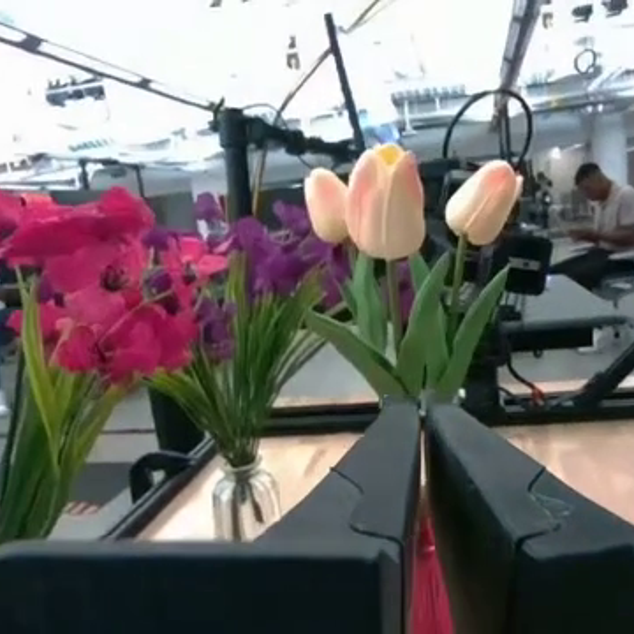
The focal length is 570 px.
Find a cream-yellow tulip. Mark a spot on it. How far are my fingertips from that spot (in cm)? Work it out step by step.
Where the fingertips would meet: pixel (422, 422), depth ≈ 11.0 cm
Cream-yellow tulip: pixel (479, 205), depth ≈ 30.2 cm
Ahead = object depth − fingertip depth = 30.2 − 11.0 = 19.2 cm
Right of the fingertips ≈ 4.8 cm
Down from the fingertips ≈ -8.1 cm
Distance = √(ahead² + right² + down²) = √(19.2² + 4.8² + (-8.1)²) = 21.4 cm
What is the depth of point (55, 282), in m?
0.198
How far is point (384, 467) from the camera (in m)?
0.076
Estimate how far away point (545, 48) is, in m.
4.379
